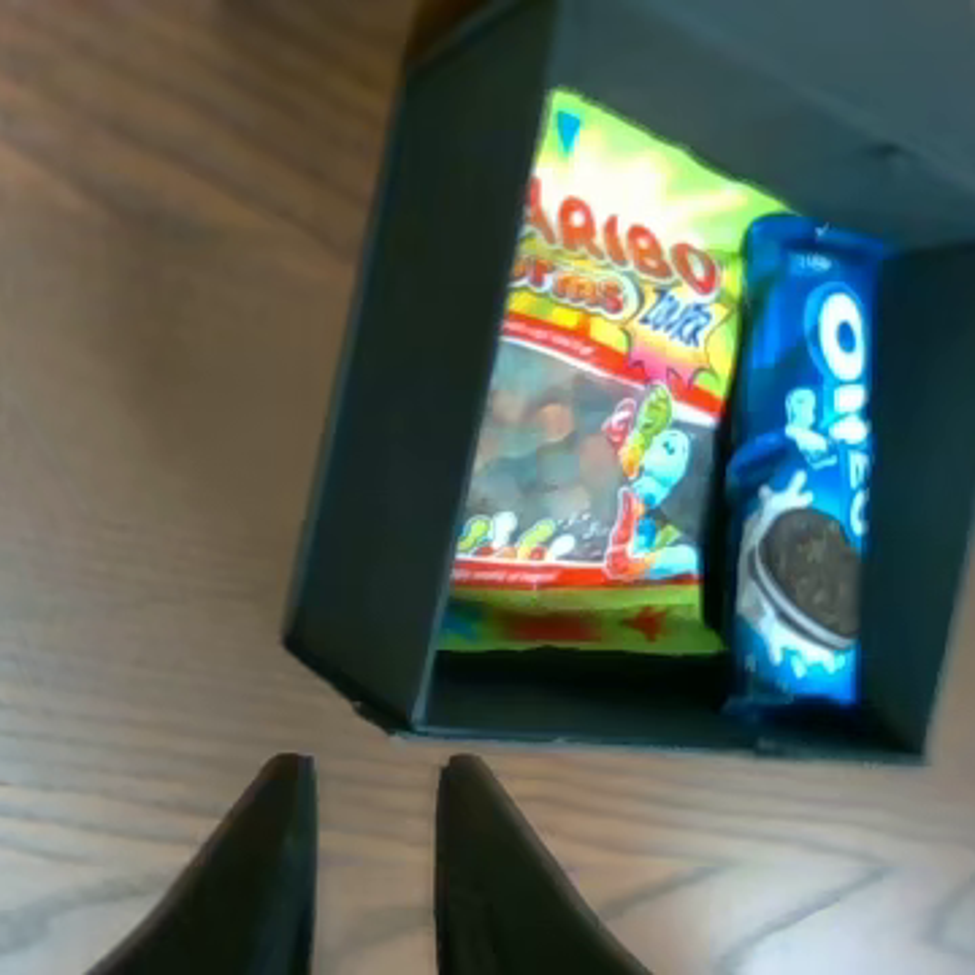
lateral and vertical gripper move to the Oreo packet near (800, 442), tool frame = 0.15 m to the right, then 0.05 m down
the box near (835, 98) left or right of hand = Right
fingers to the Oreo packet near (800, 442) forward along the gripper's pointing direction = 0.20 m
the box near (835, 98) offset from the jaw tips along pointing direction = 0.19 m
